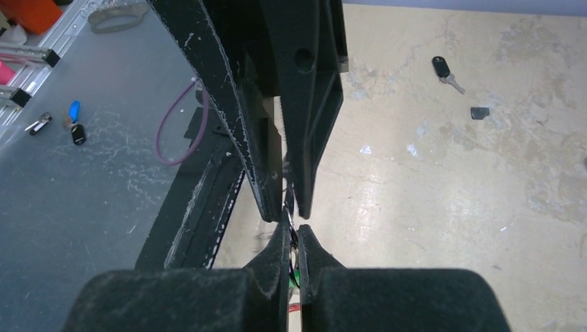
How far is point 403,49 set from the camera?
21.75 inches

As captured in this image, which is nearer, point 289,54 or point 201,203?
point 289,54

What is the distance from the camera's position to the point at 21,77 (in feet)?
2.123

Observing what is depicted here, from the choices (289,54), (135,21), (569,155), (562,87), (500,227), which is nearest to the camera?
(289,54)

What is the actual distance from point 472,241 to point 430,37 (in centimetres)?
37.7

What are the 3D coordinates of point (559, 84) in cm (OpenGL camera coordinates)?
(42.0, 13.9, -47.9)

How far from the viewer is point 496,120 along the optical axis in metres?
0.466

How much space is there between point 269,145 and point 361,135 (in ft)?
1.174

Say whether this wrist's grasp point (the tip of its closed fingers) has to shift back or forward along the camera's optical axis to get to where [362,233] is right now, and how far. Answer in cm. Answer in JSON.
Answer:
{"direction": "forward", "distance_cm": 27.3}

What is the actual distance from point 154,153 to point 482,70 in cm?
58.3

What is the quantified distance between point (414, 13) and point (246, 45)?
1.903 ft

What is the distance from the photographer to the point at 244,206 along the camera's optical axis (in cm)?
46.3

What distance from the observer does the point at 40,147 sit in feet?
1.839

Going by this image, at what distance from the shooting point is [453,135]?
1.525ft

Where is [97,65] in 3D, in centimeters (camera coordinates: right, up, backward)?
(-43.1, 22.5, -63.7)

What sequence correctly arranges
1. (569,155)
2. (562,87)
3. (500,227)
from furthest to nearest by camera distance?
(562,87) > (569,155) > (500,227)

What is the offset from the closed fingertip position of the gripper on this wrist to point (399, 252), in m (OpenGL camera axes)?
(0.137, -0.085, -0.256)

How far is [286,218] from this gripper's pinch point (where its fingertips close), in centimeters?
0.8

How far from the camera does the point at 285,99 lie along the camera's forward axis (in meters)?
0.129

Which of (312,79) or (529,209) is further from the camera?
(529,209)

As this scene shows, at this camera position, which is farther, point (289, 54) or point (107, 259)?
point (107, 259)

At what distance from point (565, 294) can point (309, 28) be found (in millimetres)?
449

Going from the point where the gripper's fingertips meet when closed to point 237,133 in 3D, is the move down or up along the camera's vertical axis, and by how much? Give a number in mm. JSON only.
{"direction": "up", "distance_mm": 43}

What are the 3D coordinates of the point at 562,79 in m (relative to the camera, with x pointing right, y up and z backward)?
(0.427, 0.146, -0.481)

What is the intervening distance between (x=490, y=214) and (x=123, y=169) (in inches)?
22.70

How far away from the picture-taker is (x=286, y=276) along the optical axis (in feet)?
0.270

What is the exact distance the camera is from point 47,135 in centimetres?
57.1
